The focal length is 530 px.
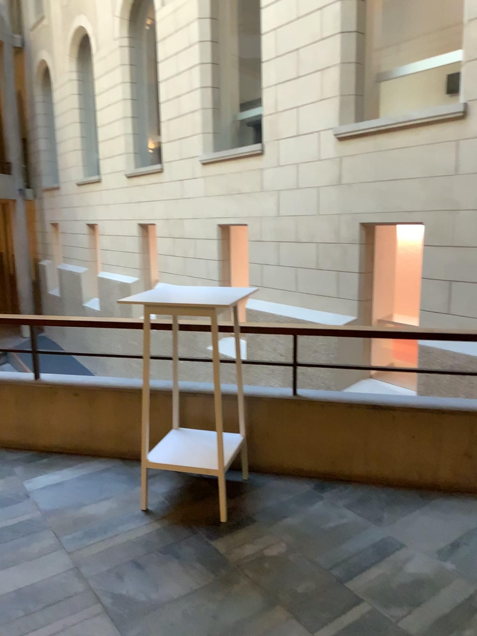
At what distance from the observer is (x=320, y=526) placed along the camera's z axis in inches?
107

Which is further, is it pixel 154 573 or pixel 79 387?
pixel 79 387

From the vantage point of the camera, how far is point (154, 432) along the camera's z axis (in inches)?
131

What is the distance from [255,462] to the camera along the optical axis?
3338mm

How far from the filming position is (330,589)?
227 cm

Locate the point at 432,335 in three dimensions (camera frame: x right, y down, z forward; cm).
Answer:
(112, 14, 305)

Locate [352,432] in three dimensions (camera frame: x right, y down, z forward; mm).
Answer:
(695, 731, 3182)

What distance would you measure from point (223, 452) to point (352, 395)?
90 centimetres

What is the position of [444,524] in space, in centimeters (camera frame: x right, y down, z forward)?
(106, 110, 271)

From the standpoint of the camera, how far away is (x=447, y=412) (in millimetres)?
3035

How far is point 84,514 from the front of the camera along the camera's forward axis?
2.84 meters

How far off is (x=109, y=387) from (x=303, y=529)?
62.1 inches

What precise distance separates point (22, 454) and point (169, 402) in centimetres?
112

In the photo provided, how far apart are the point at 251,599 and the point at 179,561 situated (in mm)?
404

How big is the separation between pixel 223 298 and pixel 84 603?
5.00ft

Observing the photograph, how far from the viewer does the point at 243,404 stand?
131 inches

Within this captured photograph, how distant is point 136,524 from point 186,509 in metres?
0.28

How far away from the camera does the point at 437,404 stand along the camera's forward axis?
3.06 meters

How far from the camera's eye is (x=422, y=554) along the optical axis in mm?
2477
